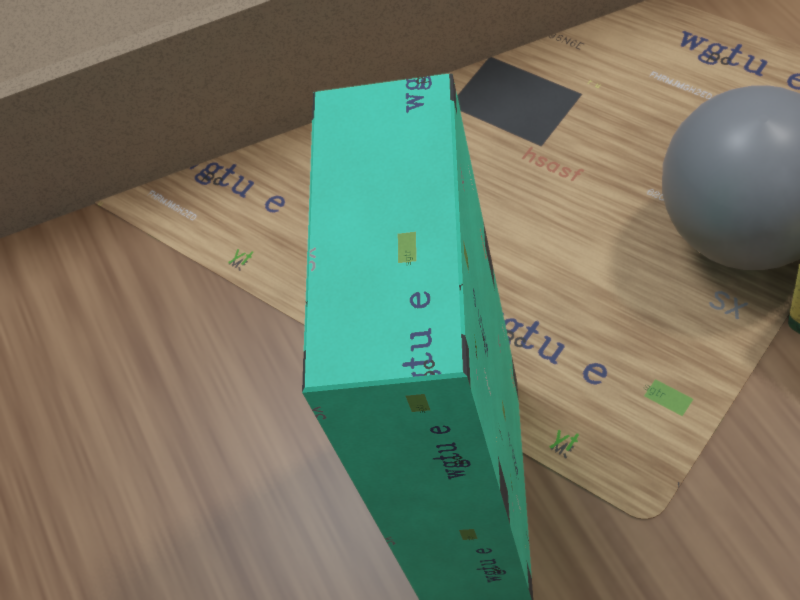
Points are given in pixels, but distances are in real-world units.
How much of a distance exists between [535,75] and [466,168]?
220mm

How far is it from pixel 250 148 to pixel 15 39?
0.513 feet

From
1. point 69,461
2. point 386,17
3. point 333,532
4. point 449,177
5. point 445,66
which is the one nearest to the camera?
point 449,177

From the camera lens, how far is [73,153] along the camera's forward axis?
19.14 inches

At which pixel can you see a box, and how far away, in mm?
(414,339), 248 mm

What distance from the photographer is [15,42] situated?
57.7cm

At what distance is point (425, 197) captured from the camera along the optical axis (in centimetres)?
26.7

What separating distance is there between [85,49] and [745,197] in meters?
0.34

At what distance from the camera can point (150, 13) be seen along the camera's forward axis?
0.57m

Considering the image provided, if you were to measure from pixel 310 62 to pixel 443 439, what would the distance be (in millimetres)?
260

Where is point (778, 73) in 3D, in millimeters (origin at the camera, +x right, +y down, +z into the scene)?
(159, -95, 481)

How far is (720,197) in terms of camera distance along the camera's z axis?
39.0 cm

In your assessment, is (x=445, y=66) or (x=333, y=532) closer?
(x=333, y=532)

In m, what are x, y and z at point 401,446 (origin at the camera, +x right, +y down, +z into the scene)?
(0.000, 0.035, 0.271)

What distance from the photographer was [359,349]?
0.816 ft

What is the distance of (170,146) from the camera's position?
1.640 feet

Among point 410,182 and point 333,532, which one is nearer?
point 410,182

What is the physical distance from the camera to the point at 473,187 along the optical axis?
1.035ft
